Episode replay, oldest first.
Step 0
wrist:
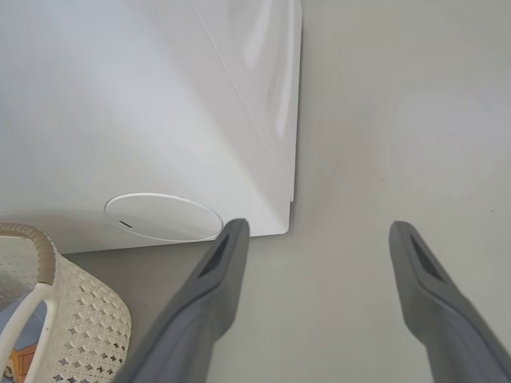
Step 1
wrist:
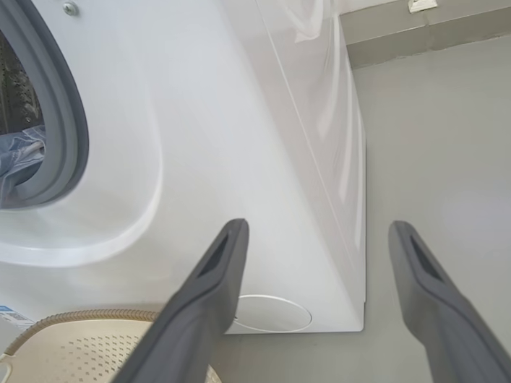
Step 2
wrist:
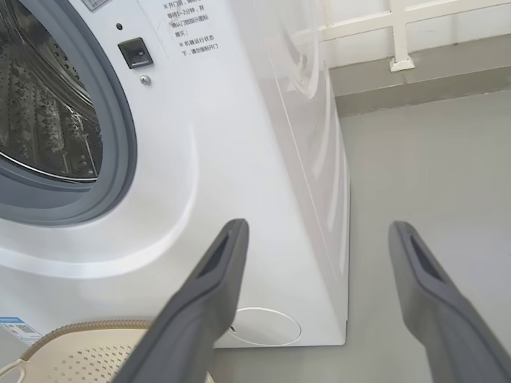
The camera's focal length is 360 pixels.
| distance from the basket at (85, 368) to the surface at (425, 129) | 869 millimeters |
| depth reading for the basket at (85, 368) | 593 millimeters |
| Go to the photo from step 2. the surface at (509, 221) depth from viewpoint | 558 millimeters |
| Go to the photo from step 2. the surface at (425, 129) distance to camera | 858 millimeters |
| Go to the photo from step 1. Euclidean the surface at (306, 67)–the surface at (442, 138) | 430 millimeters |
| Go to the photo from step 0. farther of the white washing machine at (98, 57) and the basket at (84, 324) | The basket |
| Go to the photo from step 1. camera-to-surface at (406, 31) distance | 806 millimeters |
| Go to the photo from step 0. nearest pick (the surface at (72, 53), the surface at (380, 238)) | The surface at (72, 53) |
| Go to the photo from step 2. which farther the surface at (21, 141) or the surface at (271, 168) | The surface at (21, 141) |
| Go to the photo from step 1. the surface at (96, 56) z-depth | 242 millimeters |
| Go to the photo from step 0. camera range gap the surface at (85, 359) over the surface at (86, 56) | 138 millimeters |
